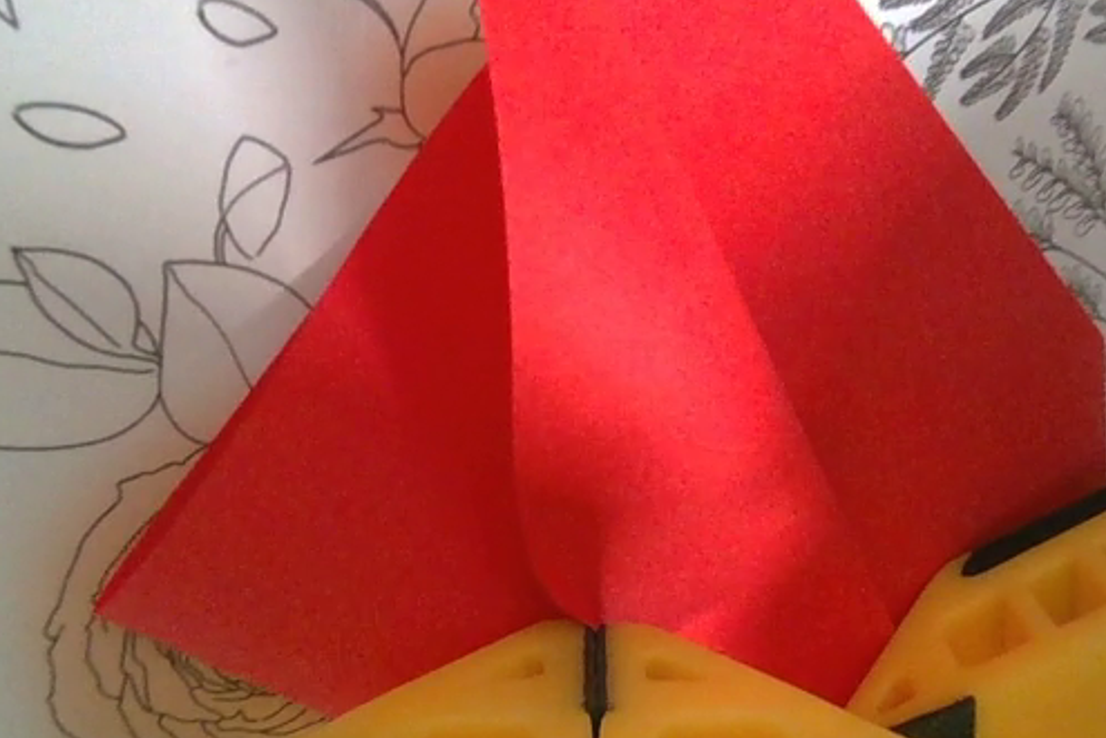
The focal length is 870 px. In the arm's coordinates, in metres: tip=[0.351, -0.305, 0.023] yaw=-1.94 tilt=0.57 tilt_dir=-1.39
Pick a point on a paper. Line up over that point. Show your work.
Paper: pixel (731, 414)
Where the gripper would land: (566, 640)
Offset right in the image ≈ 0.019 m
Offset up in the image ≈ 0.025 m
Image right, in the arm's axes = (cos(yaw), sin(yaw)) = (cos(-1.94), sin(-1.94)) = (-0.361, -0.933)
Image up, in the arm's axes = (-sin(yaw), cos(yaw)) = (0.933, -0.361)
Move = offset right * image right + offset up * image up = 0.019 * (-0.361, -0.933) + 0.025 * (0.933, -0.361) = (0.016, -0.027) m
Target = tip + move = (0.351, -0.305) + (0.016, -0.027) = (0.367, -0.332) m
Distance to move = sqrt(0.016^2 + (-0.027)^2) = 0.031 m
Lined up before moving (within 0.02 m)? 0.031 >= 0.02, so no
